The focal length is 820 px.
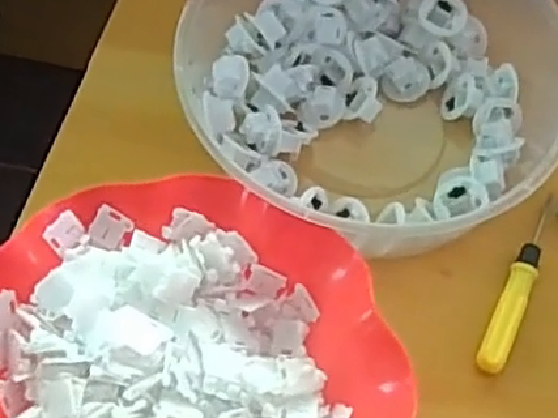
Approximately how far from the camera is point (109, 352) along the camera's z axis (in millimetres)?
408

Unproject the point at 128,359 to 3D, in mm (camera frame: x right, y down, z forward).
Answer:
(-73, 73, 407)

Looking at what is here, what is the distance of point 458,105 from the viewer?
0.54m

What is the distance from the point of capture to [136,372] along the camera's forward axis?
40.8 cm

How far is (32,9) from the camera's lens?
114.4 cm

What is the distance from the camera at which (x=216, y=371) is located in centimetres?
42.0

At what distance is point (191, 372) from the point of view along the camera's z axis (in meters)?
0.42

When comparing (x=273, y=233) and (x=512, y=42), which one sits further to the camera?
(x=512, y=42)

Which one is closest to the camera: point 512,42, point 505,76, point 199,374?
point 199,374

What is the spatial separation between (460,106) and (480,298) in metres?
0.13

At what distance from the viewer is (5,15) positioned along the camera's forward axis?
3.836 ft

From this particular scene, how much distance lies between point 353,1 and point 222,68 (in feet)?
0.36

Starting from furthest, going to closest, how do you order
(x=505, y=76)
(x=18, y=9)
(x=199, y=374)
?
1. (x=18, y=9)
2. (x=505, y=76)
3. (x=199, y=374)

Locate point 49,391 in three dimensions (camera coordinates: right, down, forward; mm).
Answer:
(-111, 87, 406)

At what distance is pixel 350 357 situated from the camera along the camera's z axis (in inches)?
16.66

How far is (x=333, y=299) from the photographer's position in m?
0.44

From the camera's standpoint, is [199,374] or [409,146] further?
[409,146]

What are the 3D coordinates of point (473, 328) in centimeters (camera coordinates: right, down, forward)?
(11.3, 6.8, 48.0)

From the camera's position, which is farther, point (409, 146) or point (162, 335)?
point (409, 146)

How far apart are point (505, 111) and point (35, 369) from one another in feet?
1.05

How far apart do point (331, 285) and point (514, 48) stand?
0.27m

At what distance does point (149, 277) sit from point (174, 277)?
0.01 metres

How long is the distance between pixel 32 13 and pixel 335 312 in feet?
2.86
